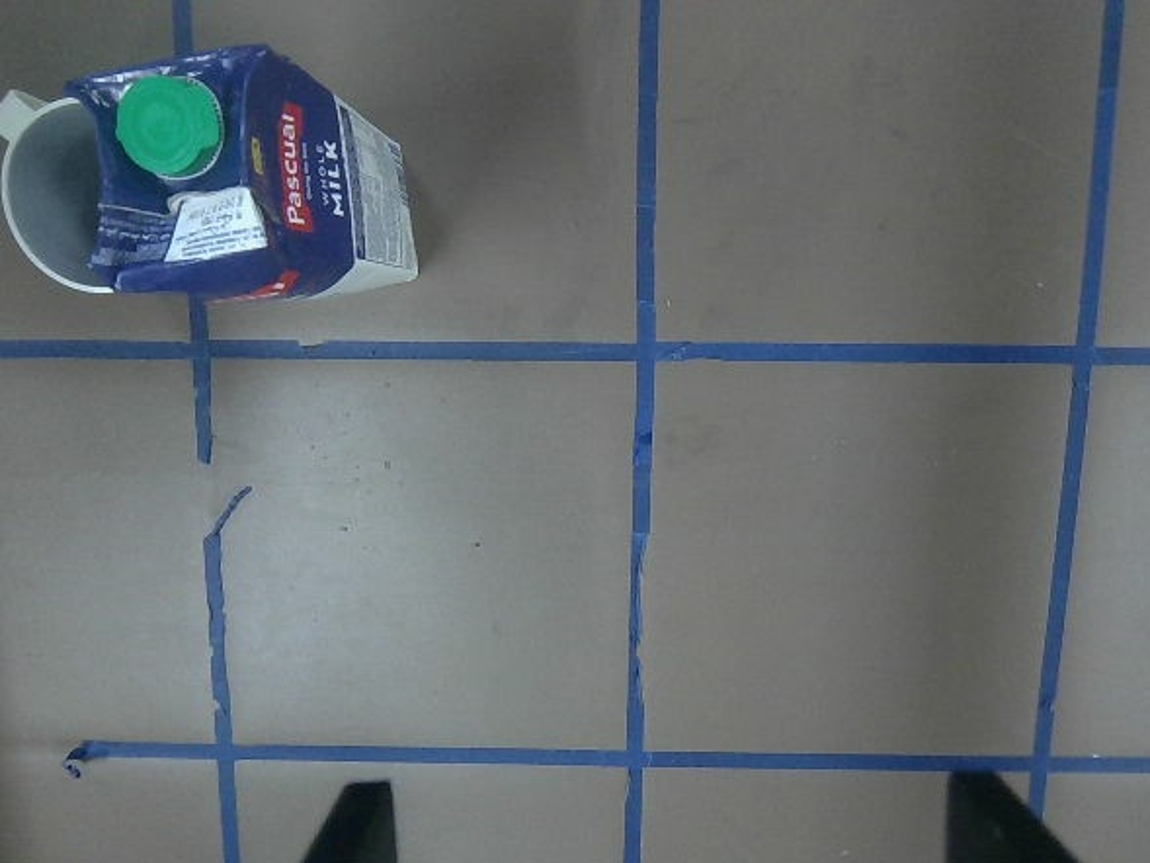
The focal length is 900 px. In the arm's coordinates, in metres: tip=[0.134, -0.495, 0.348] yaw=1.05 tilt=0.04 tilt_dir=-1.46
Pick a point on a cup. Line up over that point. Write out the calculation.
Cup: at (49, 180)
Spot straight below the gripper: (639, 500)
Error right in the image ≈ -0.269 m
Error up in the image ≈ 0.165 m
Image right, in the arm's axes = (cos(yaw), sin(yaw)) = (cos(1.05), sin(1.05)) = (0.498, 0.867)
Image up, in the arm's axes = (-sin(yaw), cos(yaw)) = (-0.867, 0.498)
Move = error right * image right + error up * image up = -0.269 * (0.498, 0.867) + 0.165 * (-0.867, 0.498) = (-0.277, -0.151) m
Goal = tip + move = (0.134, -0.495) + (-0.277, -0.151) = (-0.143, -0.646) m
Distance to move = sqrt((-0.277)^2 + (-0.151)^2) = 0.315 m
Already lined up (within 0.02 m)? 0.315 >= 0.02, so no
